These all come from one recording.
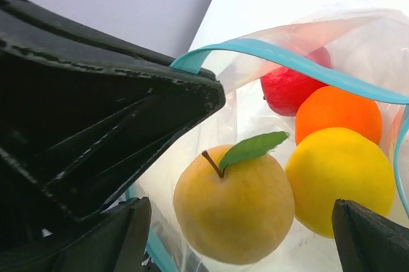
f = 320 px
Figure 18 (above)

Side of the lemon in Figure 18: right.
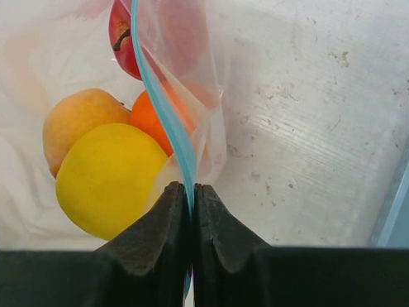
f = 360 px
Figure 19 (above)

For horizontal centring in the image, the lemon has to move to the right.
